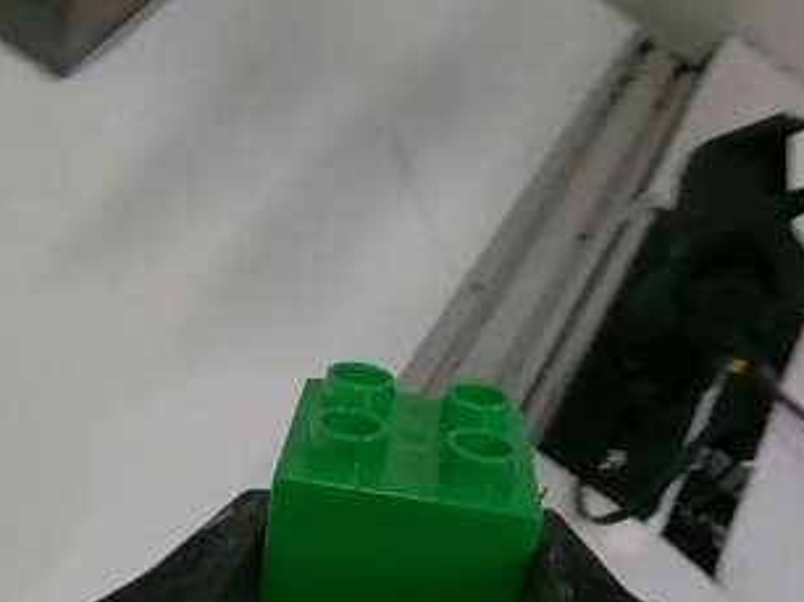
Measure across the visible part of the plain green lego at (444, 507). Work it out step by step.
True size ≈ 3.1 cm
Endpoints: (275, 483), (543, 522)
Apparent size = √((543 - 275)² + (522 - 483)²) = 271 px
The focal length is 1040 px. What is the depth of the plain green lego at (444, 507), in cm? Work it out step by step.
Distance from the camera = focal length × true size / apparent size = 1040 × 3.1 / 271 = 11.9 cm
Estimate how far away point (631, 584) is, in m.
0.505
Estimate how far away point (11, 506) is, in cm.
41.9
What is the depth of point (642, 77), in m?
0.709
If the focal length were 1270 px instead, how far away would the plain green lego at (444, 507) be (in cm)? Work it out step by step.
Distance from the camera = focal length × true size / apparent size = 1270 × 3.1 / 271 = 14.5 cm
